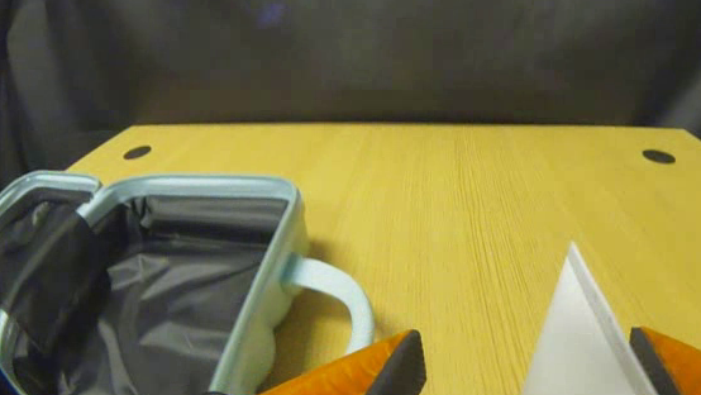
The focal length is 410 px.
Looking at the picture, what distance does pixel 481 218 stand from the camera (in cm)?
39.0

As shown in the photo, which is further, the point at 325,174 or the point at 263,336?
the point at 325,174

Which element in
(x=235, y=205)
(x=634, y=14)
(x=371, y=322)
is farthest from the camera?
(x=634, y=14)

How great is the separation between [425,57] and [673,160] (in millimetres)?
427

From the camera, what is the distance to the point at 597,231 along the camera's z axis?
33.8 cm

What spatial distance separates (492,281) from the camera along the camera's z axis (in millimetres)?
309

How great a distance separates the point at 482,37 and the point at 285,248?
0.48 meters

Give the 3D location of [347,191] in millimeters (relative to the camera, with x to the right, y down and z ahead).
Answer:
(-4, -7, 470)

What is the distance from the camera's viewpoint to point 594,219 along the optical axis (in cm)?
35.6

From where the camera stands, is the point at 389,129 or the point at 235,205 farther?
the point at 389,129

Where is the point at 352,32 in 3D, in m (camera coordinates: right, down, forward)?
(-0.016, -0.281, 0.584)

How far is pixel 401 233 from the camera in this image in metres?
0.39

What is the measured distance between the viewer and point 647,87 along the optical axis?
1.797ft

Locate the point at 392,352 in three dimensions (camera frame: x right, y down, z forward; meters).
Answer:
(0.010, 0.061, 0.134)

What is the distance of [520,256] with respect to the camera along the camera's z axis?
329mm

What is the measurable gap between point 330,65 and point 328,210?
308 mm

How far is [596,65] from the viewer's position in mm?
543

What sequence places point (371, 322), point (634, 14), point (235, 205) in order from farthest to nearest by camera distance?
point (634, 14) → point (235, 205) → point (371, 322)

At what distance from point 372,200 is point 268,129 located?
1.012 feet

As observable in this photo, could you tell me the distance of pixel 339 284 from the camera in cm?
25.3

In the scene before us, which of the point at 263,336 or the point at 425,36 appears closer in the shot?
the point at 263,336

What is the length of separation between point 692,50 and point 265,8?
2.497 ft

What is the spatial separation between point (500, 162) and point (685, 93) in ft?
1.49
